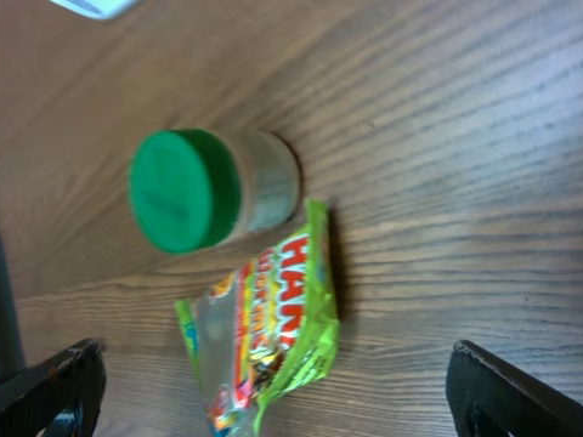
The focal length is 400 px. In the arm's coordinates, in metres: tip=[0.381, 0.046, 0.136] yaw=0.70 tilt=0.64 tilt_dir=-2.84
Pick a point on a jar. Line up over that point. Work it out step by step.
Jar: pixel (213, 180)
Going straight down, the gripper lands at: (429, 238)
Offset right in the picture ≈ -0.084 m
Offset up in the picture ≈ 0.033 m
Picture right, in the arm's axes = (cos(yaw), sin(yaw)) = (cos(0.70), sin(0.70)) = (0.765, 0.644)
Picture up, in the arm's axes = (-sin(yaw), cos(yaw)) = (-0.644, 0.765)
Move = offset right * picture right + offset up * picture up = -0.084 * (0.765, 0.644) + 0.033 * (-0.644, 0.765) = (-0.086, -0.029) m
Target = tip + move = (0.381, 0.046) + (-0.086, -0.029) = (0.295, 0.017) m
Length of the move = sqrt((-0.086)^2 + (-0.029)^2) = 0.091 m
Lined up before moving (within 0.02 m)? 0.091 >= 0.02, so no
